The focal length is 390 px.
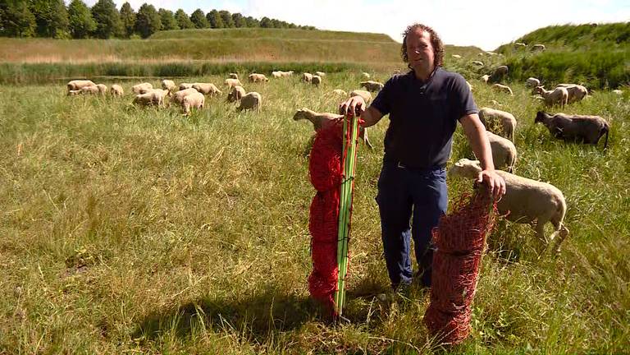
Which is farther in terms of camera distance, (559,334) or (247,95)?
(247,95)

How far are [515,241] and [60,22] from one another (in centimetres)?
5424

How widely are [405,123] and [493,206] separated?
2.50ft

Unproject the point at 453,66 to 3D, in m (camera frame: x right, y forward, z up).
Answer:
(5.59, 15.91, 4.47)

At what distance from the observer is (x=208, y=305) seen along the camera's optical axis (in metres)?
3.11

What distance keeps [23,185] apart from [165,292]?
3026 mm

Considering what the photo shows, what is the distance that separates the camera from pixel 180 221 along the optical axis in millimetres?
4434

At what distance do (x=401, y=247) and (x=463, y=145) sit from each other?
12.7ft

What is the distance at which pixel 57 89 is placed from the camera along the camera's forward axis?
43.0 feet

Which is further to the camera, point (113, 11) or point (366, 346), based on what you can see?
point (113, 11)

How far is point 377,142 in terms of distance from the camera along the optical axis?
23.0 feet

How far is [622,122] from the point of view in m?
7.03

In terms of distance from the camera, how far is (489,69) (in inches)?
634

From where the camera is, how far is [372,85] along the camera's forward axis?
43.2 feet

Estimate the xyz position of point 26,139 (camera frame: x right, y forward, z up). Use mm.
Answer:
(-4717, 6430, 624)

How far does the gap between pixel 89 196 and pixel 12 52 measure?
33.0 metres

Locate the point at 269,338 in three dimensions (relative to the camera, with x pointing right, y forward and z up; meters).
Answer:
(-0.32, 2.76, -1.12)

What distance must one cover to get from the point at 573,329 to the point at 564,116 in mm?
5073

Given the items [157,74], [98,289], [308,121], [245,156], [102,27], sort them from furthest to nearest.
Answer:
[102,27] > [157,74] > [308,121] > [245,156] > [98,289]

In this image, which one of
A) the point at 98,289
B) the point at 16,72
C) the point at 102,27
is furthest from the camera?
the point at 102,27

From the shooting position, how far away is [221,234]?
13.7 ft

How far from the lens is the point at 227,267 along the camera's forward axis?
362 cm

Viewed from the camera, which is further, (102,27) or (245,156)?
(102,27)
